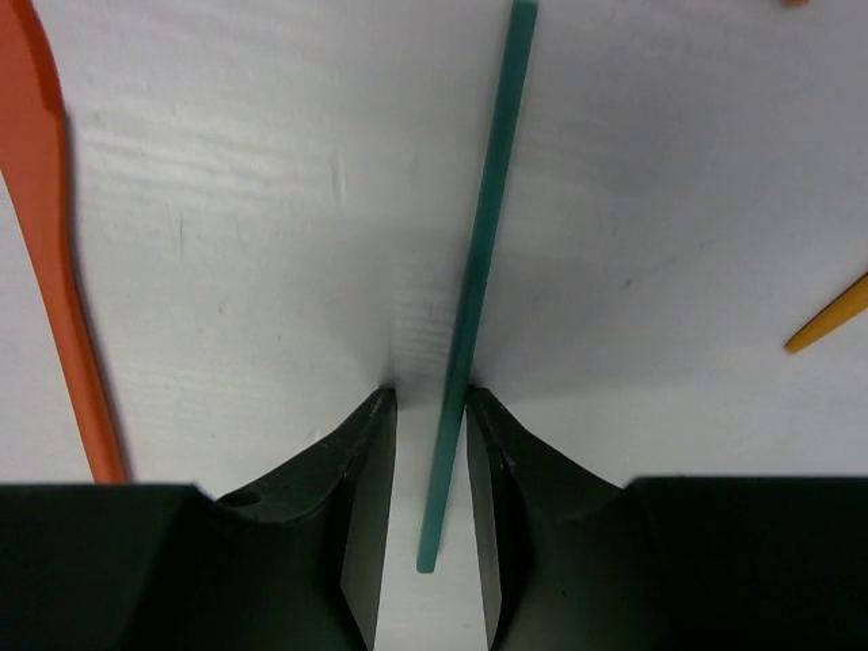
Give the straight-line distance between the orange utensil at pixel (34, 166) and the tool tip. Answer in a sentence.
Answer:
Distance from the claw tips to the orange utensil at pixel (34, 166) is estimated at 104 millimeters.
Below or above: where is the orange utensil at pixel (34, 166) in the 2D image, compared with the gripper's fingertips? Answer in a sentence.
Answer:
The orange utensil at pixel (34, 166) appears above the gripper's fingertips in the 2D image.
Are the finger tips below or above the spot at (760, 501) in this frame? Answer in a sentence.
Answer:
The finger tips appear above the spot at (760, 501) in the frame.
